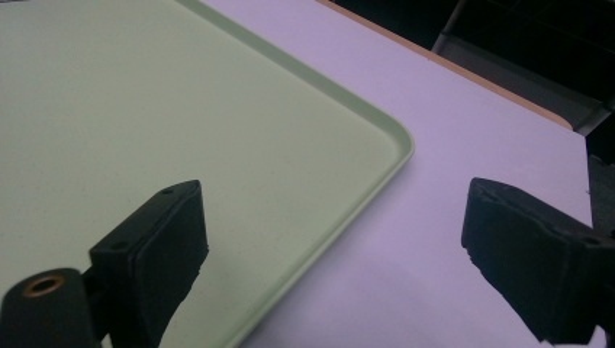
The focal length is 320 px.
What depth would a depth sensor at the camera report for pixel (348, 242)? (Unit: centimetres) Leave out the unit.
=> 17.8
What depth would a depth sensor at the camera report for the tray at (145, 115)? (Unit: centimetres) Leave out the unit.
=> 20.6
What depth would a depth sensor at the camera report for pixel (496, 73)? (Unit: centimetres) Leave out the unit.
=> 152.6
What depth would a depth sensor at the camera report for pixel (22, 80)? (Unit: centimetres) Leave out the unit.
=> 19.9
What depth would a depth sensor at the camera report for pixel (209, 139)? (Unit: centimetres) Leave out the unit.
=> 20.5
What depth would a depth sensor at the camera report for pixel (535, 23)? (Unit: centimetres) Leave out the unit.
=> 139.1
